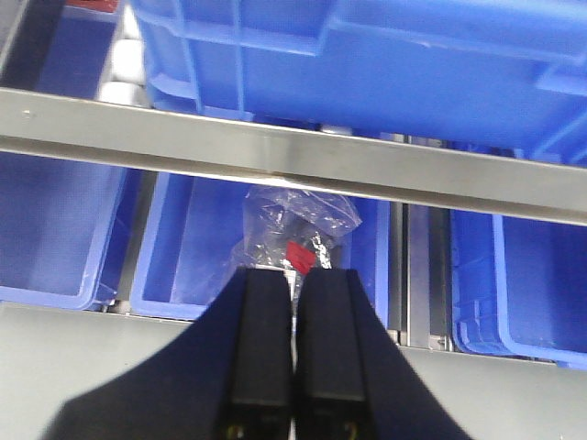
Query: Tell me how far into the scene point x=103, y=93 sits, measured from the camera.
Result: Its depth is about 32.0 centimeters.
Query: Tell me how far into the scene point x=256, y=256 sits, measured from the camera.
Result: Its depth is about 75.2 centimeters.
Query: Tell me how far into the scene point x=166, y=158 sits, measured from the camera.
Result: Its depth is about 33.9 centimeters.
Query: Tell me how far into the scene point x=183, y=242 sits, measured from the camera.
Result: Its depth is about 79.8 centimeters.
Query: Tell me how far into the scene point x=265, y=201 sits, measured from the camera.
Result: Its depth is about 76.6 centimeters.
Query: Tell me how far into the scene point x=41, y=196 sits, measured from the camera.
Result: Its depth is about 80.1 centimeters.
